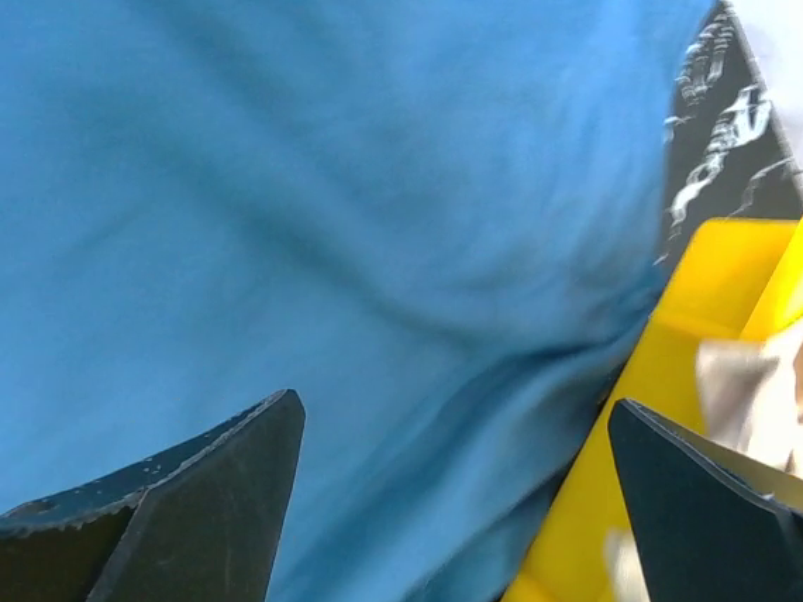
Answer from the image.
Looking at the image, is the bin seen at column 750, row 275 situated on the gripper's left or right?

Right

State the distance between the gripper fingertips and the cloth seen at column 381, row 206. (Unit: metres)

0.080 meters

